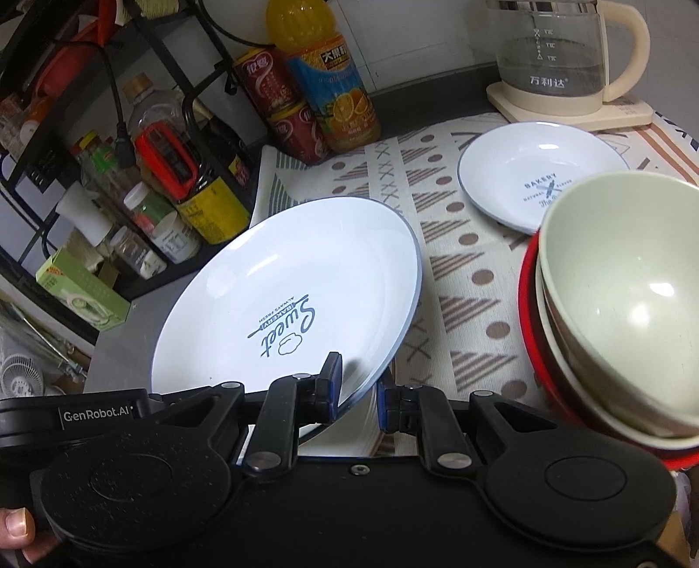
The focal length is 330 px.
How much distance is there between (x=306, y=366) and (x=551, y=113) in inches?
14.72

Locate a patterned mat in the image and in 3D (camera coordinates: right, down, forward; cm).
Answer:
(459, 262), at (8.3, -2.1, 25.9)

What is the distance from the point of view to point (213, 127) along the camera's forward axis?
0.358m

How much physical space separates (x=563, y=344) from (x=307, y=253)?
167 millimetres

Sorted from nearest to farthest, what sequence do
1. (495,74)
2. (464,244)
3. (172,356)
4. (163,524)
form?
(163,524) < (172,356) < (464,244) < (495,74)

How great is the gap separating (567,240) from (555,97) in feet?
0.843

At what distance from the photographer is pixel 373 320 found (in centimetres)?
17.0

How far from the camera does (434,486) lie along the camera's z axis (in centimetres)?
5.0

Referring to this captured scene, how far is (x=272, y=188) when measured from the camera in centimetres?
36.9

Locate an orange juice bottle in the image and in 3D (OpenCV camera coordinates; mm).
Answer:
(332,79), at (-32, -255, 338)

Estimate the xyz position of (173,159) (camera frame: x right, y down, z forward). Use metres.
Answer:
(-0.204, -0.142, 0.298)

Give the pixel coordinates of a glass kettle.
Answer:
[564, 57]

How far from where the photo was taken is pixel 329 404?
0.316ft

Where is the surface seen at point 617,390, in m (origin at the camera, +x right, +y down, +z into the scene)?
(0.089, 0.035, 0.082)

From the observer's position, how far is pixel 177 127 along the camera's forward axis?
282 millimetres

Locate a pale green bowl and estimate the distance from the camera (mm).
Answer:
(621,297), 161 mm

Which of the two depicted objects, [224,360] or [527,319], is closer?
[527,319]

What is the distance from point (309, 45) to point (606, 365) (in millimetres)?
404

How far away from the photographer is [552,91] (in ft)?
0.876

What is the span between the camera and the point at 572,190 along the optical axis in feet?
0.451

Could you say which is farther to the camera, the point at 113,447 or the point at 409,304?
the point at 409,304
